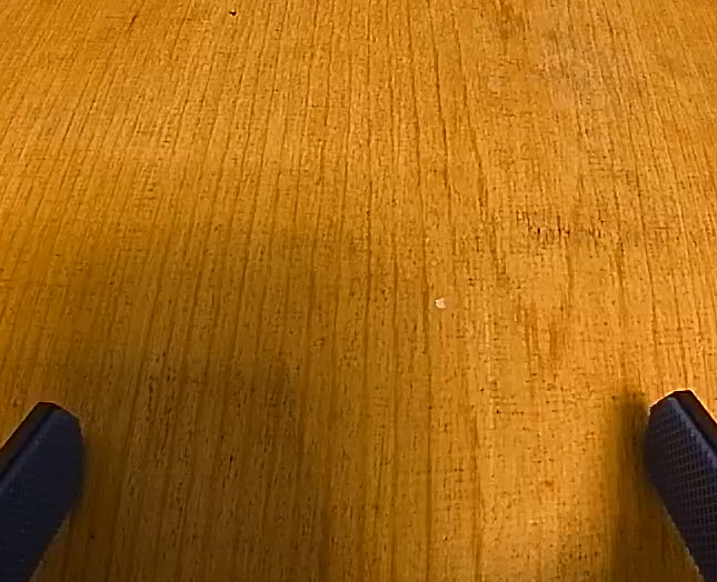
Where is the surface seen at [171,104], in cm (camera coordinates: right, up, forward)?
(-4.6, 4.5, 16.1)

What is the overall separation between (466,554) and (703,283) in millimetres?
74

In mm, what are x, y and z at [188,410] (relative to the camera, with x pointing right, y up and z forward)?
(-31, -22, 120)

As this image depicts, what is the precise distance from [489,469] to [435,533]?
0.57 inches

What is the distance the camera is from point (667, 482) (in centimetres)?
10.3

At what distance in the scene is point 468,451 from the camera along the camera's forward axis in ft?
0.379

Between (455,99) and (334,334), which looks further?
(455,99)

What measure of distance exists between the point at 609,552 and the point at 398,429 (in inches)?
1.70

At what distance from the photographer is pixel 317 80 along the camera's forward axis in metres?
0.163

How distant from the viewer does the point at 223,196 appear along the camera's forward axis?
0.475 feet

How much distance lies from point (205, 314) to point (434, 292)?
4.4 cm

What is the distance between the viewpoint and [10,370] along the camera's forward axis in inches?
4.87

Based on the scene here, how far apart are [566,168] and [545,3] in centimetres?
6.4

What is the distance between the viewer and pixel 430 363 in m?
0.124

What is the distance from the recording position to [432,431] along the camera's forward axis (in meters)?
0.118

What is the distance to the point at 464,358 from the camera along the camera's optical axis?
0.408 feet

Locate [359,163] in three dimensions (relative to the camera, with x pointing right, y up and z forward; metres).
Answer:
(0.000, 0.028, 0.149)

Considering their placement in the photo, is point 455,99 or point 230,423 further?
point 455,99

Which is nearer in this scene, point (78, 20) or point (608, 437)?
point (608, 437)

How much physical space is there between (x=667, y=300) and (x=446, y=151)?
0.192 feet

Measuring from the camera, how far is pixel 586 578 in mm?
104
